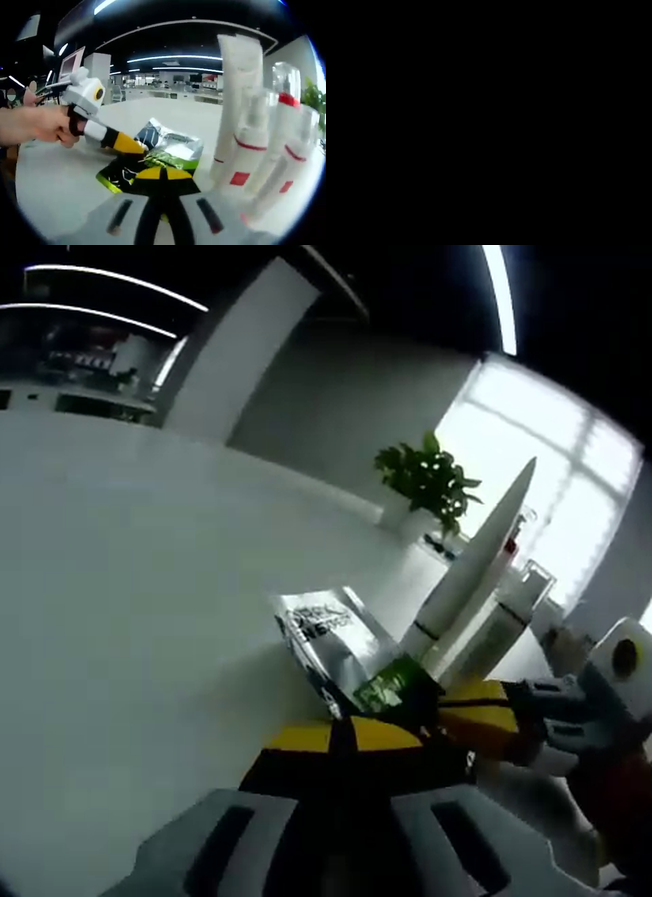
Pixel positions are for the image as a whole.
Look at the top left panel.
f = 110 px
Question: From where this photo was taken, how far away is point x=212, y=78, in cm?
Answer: The camera is 440.8 centimeters from point x=212, y=78.

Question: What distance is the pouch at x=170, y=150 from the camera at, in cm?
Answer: The depth is 15.1 centimeters.

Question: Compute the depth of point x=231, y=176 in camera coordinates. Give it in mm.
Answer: It's 63 millimeters away.

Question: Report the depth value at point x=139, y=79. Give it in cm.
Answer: Close to 498.5 centimeters.

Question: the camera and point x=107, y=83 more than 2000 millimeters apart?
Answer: yes

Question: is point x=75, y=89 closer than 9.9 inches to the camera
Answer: yes

